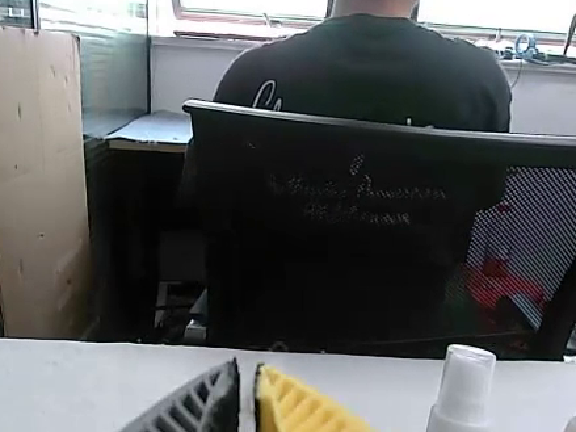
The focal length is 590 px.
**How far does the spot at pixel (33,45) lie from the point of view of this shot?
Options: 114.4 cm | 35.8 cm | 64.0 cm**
114.4 cm

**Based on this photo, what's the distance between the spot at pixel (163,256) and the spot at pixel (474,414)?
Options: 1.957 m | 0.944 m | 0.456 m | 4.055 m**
1.957 m

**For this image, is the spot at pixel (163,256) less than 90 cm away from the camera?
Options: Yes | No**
No

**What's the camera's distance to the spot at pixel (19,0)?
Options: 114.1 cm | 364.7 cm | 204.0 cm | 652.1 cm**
114.1 cm

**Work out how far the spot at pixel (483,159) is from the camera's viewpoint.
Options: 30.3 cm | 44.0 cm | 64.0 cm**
64.0 cm

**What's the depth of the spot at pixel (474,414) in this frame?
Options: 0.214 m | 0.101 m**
0.214 m

